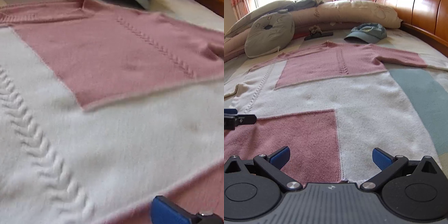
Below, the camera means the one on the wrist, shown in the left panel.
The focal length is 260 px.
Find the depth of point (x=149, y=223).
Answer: I'd estimate 5.8 inches.
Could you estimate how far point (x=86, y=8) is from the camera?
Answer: It's about 17.0 inches away.
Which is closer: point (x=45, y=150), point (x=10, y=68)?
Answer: Point (x=45, y=150), by the look of it.
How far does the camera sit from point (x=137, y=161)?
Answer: Somewhere near 7.4 inches.
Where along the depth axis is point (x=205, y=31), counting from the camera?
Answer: It's about 20.9 inches away.
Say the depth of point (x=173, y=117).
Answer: It's 9.6 inches away.
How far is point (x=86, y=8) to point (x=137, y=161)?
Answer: roughly 13.2 inches
